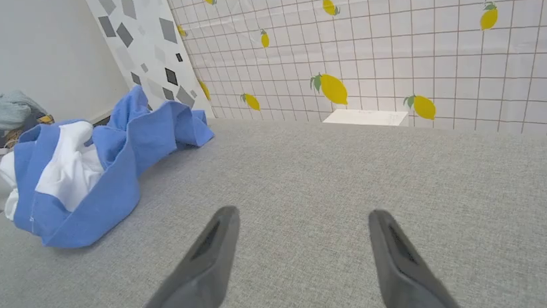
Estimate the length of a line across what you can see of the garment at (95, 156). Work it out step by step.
Actual span ≈ 15.7 cm
Edge pixels: (15, 224), (149, 112)
Apparent span = √((149 − 15)² + (224 − 112)²) = 175 px
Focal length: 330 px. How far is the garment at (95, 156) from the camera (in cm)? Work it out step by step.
Depth = focal length × actual span ÷ apparent span = 330 × 15.7 ÷ 175 = 29.6 cm
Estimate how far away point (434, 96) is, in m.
0.799
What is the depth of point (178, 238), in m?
0.264
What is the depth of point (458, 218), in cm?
21.6
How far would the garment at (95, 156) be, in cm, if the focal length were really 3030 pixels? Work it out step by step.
Depth = focal length × actual span ÷ apparent span = 3030 × 15.7 ÷ 175 = 271.8 cm
